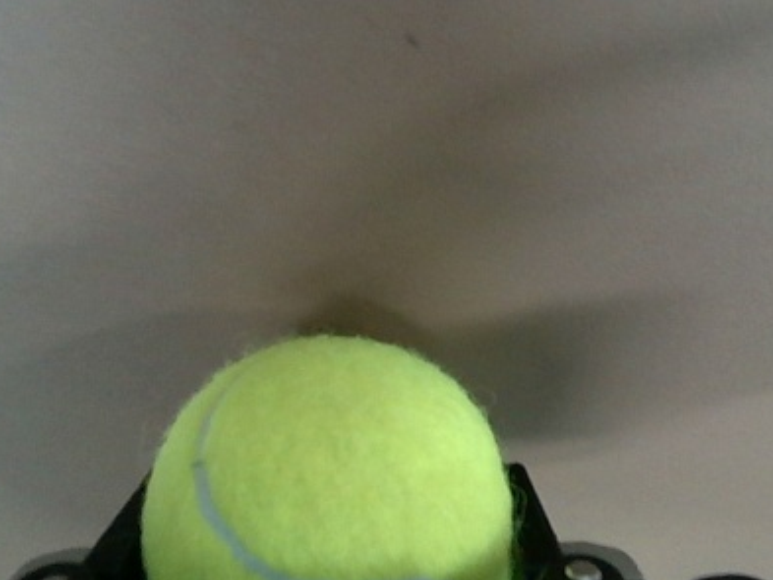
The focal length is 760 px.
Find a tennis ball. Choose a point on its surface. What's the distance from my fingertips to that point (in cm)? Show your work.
Where the fingertips would meet: at (338, 498), depth ≈ 16.4 cm
Tennis ball: at (329, 523), depth ≈ 11.2 cm
Forward = object depth - fingertip depth = 11.2 - 16.4 = -5.2 cm
Right of the fingertips ≈ 0.2 cm
Down from the fingertips ≈ -1.5 cm
Total distance = sqrt(forward^2 + right^2 + down^2) = sqrt((-5.2)^2 + 0.2^2 + (-1.5)^2) = 5.4 cm
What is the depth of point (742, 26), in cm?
11.3
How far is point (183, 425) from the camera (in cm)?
12.8
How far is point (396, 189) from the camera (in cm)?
13.3
